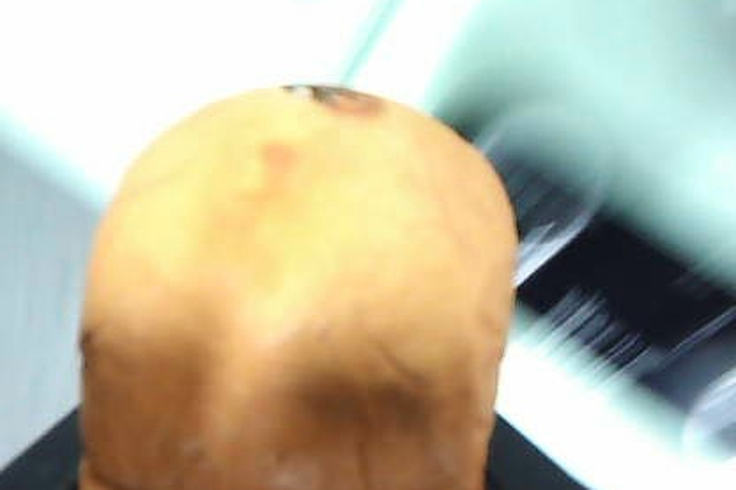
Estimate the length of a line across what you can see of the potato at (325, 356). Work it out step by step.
Actual span ≈ 4.1 cm
Opposite edges: (83, 353), (499, 359)
Span in pixels = √((499 - 83)² + (359 - 353)²) = 416 px
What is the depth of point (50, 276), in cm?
27.9
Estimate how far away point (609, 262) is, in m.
0.203
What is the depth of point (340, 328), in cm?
7.1
